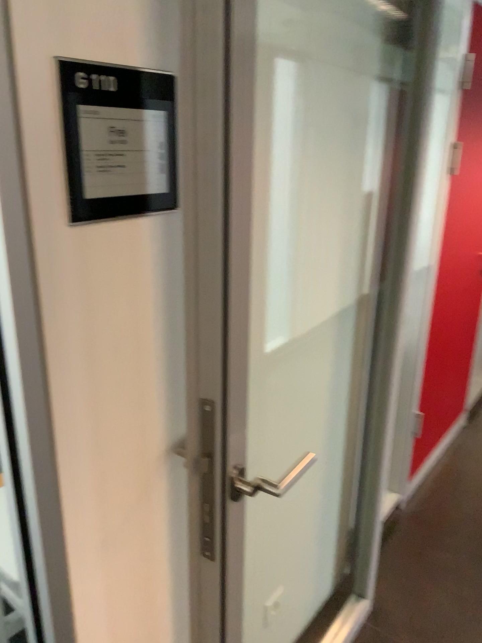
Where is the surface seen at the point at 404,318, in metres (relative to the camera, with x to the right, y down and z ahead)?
(0.61, 0.02, 1.99)

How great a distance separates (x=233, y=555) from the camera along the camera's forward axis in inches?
38.6

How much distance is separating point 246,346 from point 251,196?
37 centimetres

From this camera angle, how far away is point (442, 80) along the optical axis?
4.47 feet

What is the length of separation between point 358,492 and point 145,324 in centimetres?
122

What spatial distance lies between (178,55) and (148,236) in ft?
0.93

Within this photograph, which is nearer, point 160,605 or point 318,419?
point 160,605

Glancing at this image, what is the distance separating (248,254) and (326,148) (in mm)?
521

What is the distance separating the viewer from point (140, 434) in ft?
3.16

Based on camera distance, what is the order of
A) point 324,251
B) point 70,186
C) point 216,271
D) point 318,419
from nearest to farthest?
1. point 70,186
2. point 216,271
3. point 324,251
4. point 318,419

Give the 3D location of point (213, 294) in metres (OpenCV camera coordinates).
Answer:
(-0.04, -0.03, 0.82)

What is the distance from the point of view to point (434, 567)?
2.14 m

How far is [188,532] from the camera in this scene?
3.71 ft

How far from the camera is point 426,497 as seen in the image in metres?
2.55

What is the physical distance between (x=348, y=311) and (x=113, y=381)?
852mm

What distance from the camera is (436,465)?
2660 mm

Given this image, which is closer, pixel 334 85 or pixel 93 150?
pixel 93 150

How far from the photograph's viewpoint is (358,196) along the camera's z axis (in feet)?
4.71

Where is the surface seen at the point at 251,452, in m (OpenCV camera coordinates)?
(0.03, 0.33, 1.27)

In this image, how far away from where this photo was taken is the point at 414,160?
1419 mm

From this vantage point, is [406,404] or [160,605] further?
[406,404]

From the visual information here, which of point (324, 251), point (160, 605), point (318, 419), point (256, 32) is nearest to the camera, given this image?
point (256, 32)

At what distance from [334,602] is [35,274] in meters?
1.75
